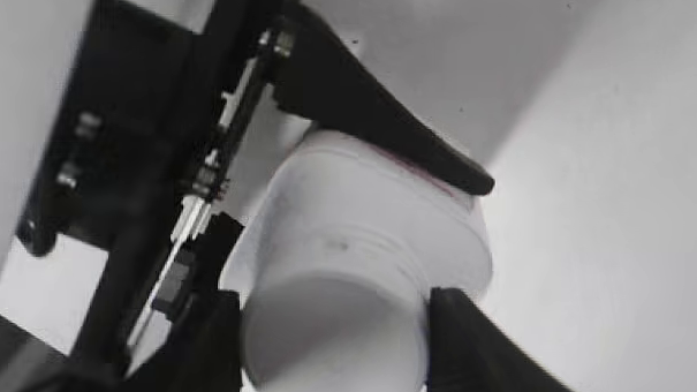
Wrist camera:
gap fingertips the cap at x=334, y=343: 1.2 cm.
